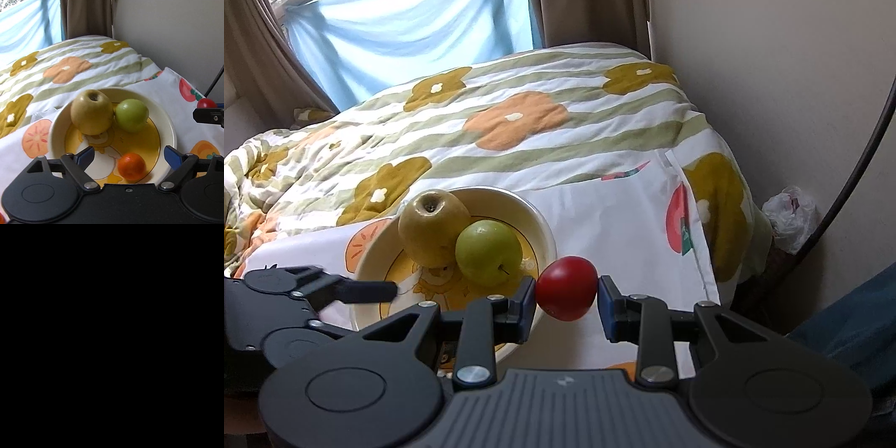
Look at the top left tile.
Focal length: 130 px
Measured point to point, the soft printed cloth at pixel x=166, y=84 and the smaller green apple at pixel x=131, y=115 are 17.6cm apart.
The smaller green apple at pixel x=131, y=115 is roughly 5.3cm across.
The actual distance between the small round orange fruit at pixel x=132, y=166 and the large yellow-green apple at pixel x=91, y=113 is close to 9.1cm.
